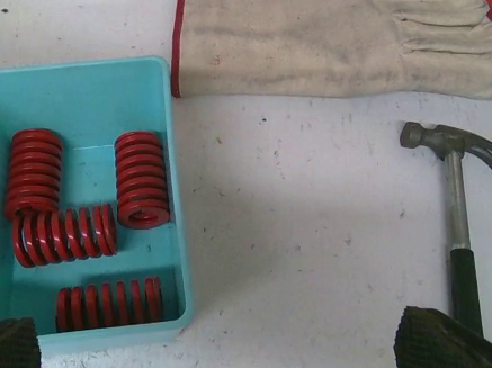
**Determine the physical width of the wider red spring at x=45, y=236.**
1.0 in

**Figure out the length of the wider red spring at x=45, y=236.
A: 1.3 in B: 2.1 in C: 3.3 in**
B

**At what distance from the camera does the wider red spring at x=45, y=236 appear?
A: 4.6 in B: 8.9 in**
B

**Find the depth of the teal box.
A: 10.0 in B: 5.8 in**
A

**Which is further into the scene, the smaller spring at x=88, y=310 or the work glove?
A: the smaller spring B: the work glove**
B

